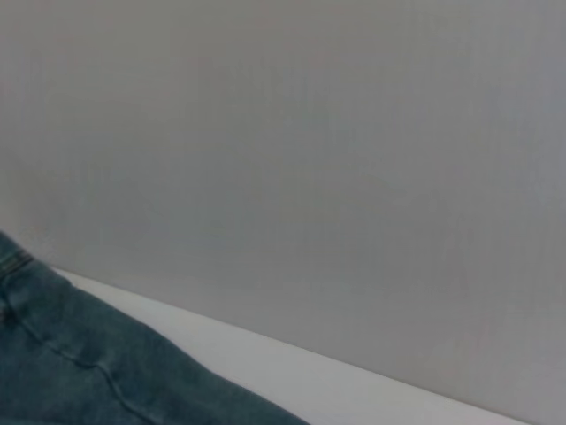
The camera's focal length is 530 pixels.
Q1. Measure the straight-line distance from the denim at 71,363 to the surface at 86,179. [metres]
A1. 0.145 meters.

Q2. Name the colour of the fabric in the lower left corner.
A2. The fabric is a dark, faded blue.

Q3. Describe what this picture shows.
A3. A piece of blue denim with visible stitching lies in the lower left, next to a white strip and a large plain grey surface.

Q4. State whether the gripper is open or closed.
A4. No gripper is visible.

